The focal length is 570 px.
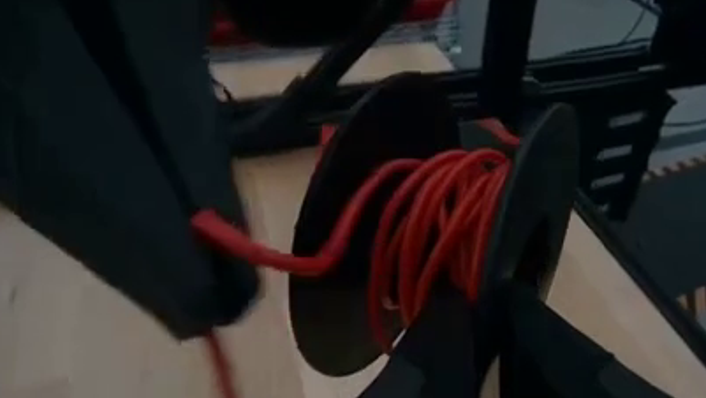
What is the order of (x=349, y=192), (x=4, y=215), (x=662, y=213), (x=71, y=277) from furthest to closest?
(x=662, y=213) → (x=4, y=215) → (x=71, y=277) → (x=349, y=192)

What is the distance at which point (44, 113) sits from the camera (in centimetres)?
8.4

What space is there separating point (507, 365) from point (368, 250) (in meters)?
0.041

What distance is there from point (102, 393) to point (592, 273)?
0.329m

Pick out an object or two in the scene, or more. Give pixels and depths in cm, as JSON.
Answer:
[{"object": "black spool", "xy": [333, 303], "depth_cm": 11.7}]

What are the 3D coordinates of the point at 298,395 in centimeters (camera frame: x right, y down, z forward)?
(-3.1, 11.6, 34.2)

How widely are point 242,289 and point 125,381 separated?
1.013 ft

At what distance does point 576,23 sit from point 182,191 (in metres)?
3.085

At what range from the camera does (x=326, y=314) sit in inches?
4.58

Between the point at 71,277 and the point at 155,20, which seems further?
the point at 71,277

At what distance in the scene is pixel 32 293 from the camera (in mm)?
419

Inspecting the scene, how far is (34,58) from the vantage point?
0.277 ft

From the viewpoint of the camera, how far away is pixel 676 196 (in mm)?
1672

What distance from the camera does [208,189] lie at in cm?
8.7

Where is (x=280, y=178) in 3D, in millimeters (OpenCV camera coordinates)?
(-59, -17, 504)

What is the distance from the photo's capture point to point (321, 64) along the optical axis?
1.676 ft

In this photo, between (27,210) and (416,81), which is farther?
(416,81)

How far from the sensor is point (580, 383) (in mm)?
64
